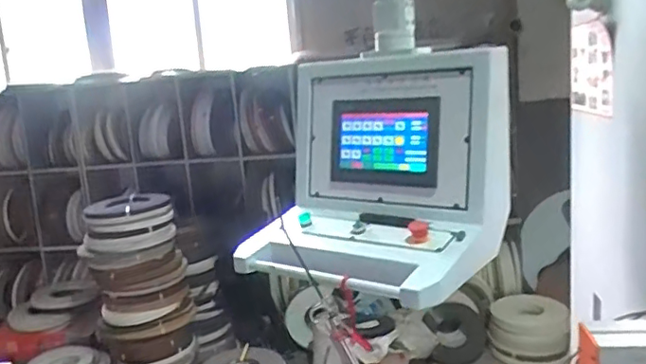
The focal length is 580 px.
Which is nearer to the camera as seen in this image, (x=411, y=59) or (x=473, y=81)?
(x=473, y=81)

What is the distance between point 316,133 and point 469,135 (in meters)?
0.42

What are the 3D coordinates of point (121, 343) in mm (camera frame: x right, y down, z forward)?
(-936, 751, 2679)

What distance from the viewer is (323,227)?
4.467 ft

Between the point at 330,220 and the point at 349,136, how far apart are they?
0.672 ft

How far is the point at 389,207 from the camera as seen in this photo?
131.0cm

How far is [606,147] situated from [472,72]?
0.33m

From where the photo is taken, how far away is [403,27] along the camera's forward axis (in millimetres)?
1324

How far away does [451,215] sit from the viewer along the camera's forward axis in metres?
1.21

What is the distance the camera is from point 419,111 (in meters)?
1.27

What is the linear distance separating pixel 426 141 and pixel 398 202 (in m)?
0.15

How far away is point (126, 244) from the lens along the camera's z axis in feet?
8.43

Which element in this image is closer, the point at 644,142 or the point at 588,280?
the point at 644,142

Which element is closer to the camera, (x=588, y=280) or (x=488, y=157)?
(x=488, y=157)

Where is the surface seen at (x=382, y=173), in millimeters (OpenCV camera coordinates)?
(137, -19, 1331)

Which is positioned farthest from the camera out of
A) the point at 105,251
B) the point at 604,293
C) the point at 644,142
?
the point at 105,251

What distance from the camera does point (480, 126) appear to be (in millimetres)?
1176

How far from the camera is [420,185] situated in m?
1.28

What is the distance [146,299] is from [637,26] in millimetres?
2341

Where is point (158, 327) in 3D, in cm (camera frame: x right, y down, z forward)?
(-79.5, 70.4, 278.6)

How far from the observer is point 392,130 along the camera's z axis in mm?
1314

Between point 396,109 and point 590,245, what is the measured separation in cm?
56.1

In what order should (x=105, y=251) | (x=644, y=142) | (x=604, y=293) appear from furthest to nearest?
(x=105, y=251) → (x=604, y=293) → (x=644, y=142)
